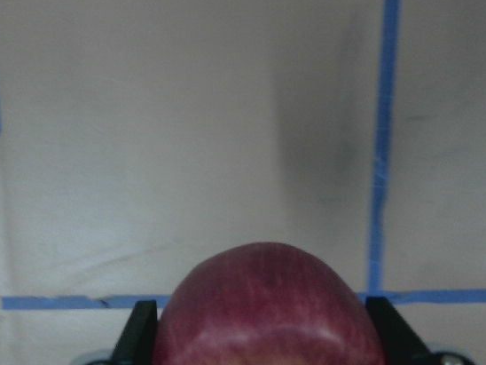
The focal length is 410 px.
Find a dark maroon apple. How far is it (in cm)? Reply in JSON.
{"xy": [263, 312], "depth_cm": 12.5}
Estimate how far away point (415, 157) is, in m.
0.259
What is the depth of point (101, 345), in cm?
28.3
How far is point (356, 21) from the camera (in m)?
0.245
